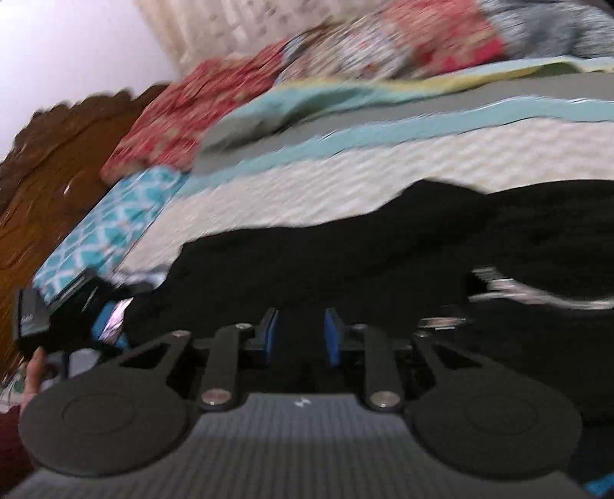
Input: Please tell me the depth of the spot at pixel (x=322, y=154) as seen from the camera.
[a] 49.8 cm
[b] 96.9 cm
[c] 13.1 cm
[d] 25.6 cm
Output: [a]
Input: Given the spot at pixel (x=286, y=450) and the spot at pixel (x=233, y=9), return the one closer to the camera.
[a] the spot at pixel (x=233, y=9)
[b] the spot at pixel (x=286, y=450)
Output: [b]
Input: What depth would a depth sensor at the camera report for the spot at pixel (x=164, y=205)?
[a] 128.0 cm
[b] 77.9 cm
Output: [b]
Input: Which one is more distant from the lens: the spot at pixel (x=231, y=209) or the spot at pixel (x=335, y=47)?
[a] the spot at pixel (x=231, y=209)
[b] the spot at pixel (x=335, y=47)
Output: [b]
